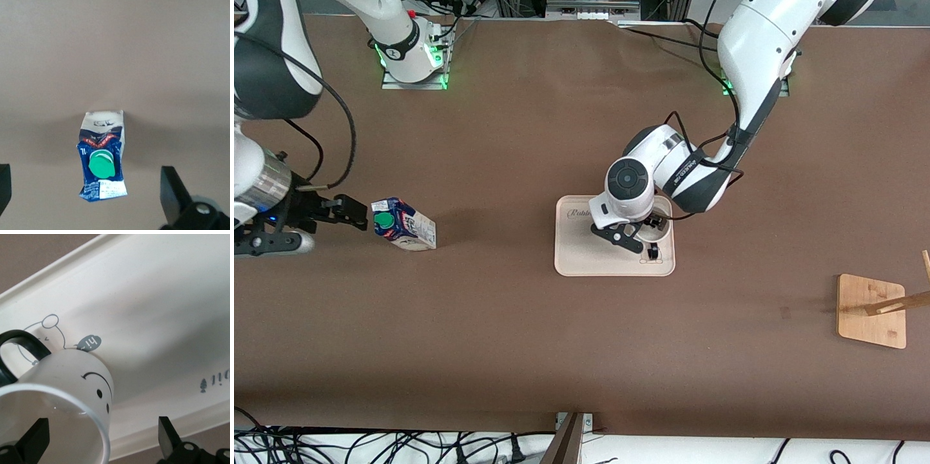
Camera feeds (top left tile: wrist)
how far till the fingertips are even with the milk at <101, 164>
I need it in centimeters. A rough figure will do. It's 16 cm.
